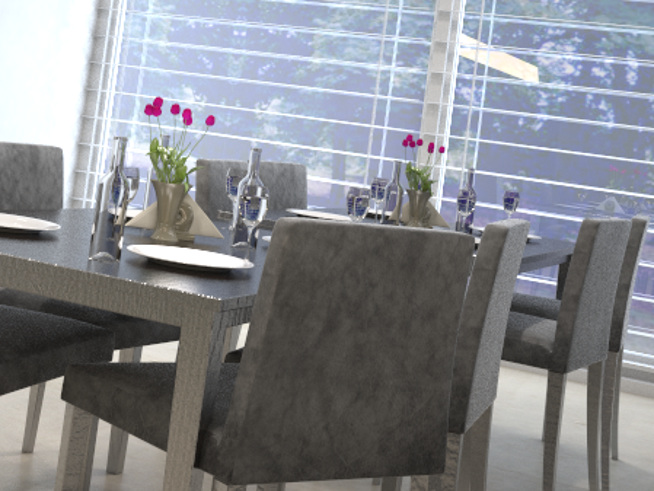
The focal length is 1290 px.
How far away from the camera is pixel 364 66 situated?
6073 mm

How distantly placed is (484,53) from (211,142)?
55.5 inches

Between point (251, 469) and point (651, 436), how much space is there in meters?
3.12

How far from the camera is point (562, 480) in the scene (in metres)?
3.91

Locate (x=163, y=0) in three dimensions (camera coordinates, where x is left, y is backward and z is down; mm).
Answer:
(819, -6422, -1231)

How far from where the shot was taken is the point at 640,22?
565 cm

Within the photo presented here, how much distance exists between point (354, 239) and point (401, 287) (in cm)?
13

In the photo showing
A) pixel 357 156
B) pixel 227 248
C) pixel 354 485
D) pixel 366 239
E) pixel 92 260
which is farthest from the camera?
pixel 357 156

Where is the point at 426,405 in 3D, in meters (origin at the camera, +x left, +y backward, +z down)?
(-0.15, -2.09, 0.24)

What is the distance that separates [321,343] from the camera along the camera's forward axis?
1.92 m

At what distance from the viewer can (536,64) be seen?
580 centimetres

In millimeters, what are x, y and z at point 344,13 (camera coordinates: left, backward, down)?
(-91, -6097, -1094)

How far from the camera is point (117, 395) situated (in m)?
2.08

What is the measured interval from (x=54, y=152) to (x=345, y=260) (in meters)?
1.40

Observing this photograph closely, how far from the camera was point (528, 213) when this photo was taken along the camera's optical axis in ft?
18.8

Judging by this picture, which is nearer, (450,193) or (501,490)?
(501,490)

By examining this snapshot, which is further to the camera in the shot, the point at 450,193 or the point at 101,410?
the point at 450,193

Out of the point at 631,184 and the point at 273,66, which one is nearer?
the point at 631,184

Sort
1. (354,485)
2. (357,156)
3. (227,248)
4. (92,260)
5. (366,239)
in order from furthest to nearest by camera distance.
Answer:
(357,156)
(354,485)
(227,248)
(92,260)
(366,239)

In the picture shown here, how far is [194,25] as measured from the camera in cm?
637

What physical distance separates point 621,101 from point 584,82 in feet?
0.56

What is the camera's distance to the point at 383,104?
6.05m

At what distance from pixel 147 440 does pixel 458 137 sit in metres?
3.98
